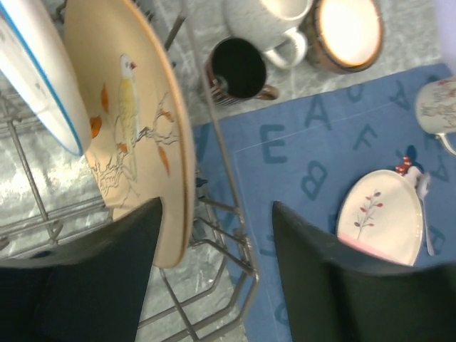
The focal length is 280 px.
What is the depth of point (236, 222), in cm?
38.1
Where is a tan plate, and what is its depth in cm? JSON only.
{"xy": [140, 154], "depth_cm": 21.8}
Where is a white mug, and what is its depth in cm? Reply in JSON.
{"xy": [266, 23], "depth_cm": 32.0}
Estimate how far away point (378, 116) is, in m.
0.49
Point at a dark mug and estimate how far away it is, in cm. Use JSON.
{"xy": [236, 75], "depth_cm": 33.7}
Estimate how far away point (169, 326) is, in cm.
35.1
